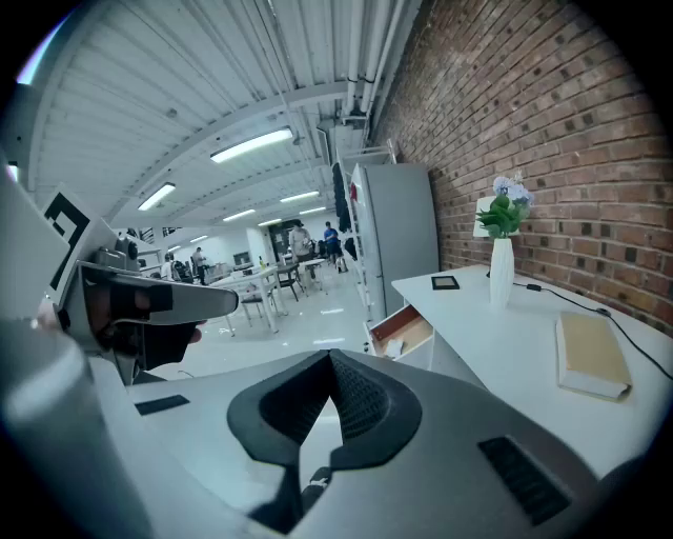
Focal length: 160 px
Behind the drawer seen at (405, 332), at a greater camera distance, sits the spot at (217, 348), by 914mm.
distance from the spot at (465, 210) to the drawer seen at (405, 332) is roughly 856mm
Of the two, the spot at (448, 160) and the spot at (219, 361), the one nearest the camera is the spot at (448, 160).
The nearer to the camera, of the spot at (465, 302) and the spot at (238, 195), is the spot at (465, 302).
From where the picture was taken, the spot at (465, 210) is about 817mm away.
